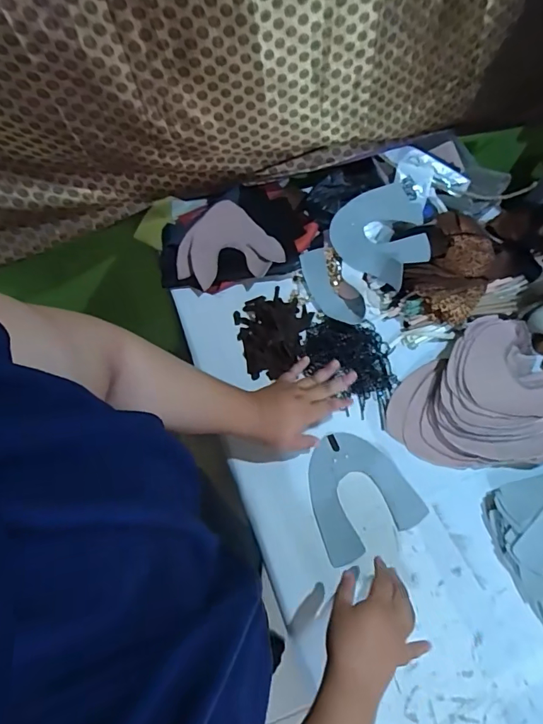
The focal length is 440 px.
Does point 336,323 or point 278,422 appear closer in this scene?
point 278,422

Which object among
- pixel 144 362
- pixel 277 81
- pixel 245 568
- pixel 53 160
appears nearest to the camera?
pixel 245 568

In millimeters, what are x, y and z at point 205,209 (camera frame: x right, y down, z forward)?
(-126, -299, 825)

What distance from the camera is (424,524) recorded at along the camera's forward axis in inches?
26.14

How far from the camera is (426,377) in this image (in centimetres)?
74.6

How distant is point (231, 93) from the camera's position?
64.4 centimetres

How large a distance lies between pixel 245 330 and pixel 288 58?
1.375ft

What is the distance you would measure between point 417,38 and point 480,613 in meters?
0.85

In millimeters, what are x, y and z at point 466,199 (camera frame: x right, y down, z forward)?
(369, -314, 814)

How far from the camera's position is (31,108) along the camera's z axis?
60.1 centimetres

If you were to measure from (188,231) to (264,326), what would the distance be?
22.9 cm

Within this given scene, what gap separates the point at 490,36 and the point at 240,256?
0.56 metres

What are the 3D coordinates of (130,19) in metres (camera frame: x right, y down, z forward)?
(-0.180, -0.440, 0.532)

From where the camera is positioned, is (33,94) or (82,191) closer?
(33,94)

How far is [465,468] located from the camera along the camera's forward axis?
69.2 cm

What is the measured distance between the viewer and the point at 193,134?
695mm

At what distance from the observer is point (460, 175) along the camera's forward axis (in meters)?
0.84

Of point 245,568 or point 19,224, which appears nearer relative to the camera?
point 245,568

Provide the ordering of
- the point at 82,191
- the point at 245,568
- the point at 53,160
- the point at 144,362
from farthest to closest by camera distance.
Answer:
the point at 82,191, the point at 53,160, the point at 144,362, the point at 245,568

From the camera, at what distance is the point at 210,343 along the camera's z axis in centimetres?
81.8

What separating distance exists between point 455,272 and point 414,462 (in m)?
0.32

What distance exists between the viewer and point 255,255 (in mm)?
794

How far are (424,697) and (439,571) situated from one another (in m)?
0.15
